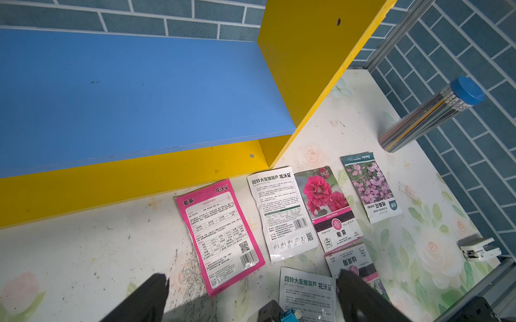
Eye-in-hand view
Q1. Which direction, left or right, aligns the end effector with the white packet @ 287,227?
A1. right

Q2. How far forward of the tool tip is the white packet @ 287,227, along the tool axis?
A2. ~22 cm

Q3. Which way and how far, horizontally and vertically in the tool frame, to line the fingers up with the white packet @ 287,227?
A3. right: 7 cm / down: 18 cm

